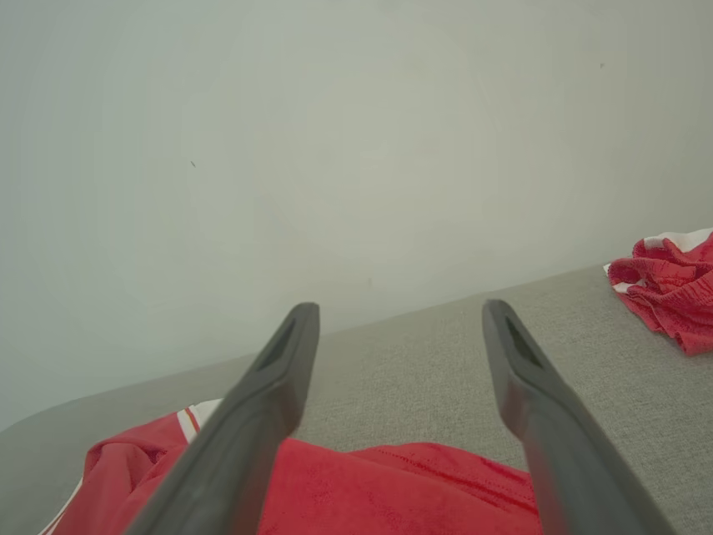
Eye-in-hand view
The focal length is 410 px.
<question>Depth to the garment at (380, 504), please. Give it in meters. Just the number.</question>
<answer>0.196</answer>
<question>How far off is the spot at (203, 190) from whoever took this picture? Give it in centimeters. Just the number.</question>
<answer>65.2</answer>
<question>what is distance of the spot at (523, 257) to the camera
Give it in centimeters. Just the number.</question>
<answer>58.8</answer>
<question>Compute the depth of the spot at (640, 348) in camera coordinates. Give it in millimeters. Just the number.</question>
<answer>270</answer>
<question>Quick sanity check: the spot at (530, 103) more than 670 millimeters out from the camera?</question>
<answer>no</answer>
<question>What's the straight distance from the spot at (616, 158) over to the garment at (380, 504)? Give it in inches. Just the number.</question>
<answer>21.5</answer>
